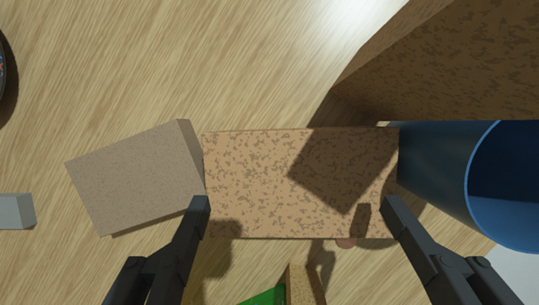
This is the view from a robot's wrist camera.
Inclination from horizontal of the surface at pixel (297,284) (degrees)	90 degrees
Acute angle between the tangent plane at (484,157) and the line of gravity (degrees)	2 degrees
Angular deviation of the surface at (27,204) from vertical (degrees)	0 degrees
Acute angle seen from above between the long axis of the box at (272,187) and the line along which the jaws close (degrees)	2 degrees
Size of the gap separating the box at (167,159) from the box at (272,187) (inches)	0.3 inches
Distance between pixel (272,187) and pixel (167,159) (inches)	3.7 inches
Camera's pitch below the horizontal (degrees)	81 degrees
